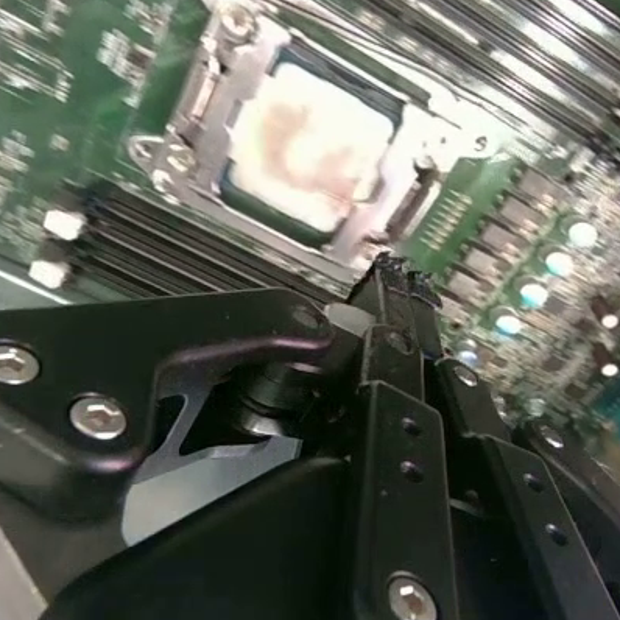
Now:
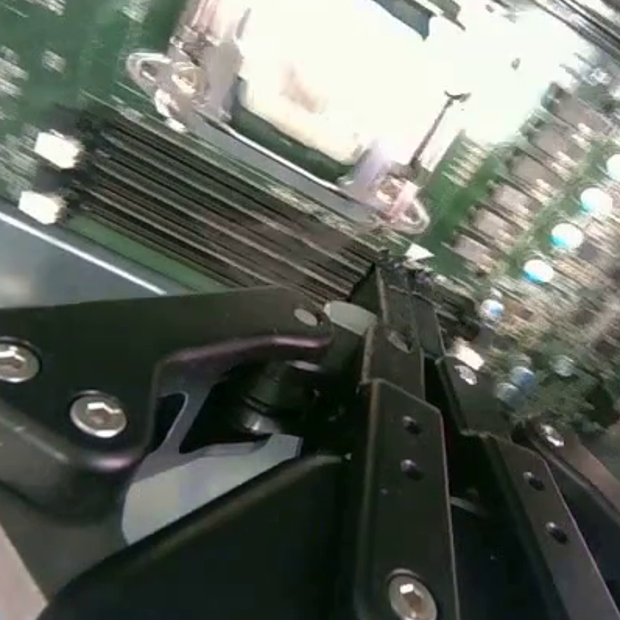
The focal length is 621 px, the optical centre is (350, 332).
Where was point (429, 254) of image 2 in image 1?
hidden
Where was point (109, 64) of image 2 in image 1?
[110, 145]
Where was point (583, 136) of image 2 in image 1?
[546, 204]
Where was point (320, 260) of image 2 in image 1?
hidden
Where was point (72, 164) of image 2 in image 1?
[76, 235]
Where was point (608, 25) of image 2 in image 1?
[563, 110]
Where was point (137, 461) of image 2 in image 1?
on the gripper
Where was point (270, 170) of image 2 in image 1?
[259, 237]
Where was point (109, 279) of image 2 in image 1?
hidden
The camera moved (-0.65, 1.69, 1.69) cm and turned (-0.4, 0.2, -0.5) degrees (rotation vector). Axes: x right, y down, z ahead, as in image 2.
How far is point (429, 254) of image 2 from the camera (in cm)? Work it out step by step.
Same point in image 1: hidden, so can't triangulate
Estimated depth ~ 21.3 cm
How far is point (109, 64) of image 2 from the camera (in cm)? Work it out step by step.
Same point in image 1: (110, 145)
Lens distortion: small
Corrected for the turn = (110, 145) rotated by (0.4, -0.2, 0.5) degrees = (109, 138)
Parallax in y = 138 - 64 = 74 px
Pixels from centre = 138 - 332 = -194 px
Depth = (focal length * move down - pixels from centre * move ahead) / parallax = (621 * 1.69 - (-194) * 1.69) / 74 = (1049.49 - (-327.86)) / 74 = 1377.35 / 74 = 18.6 cm
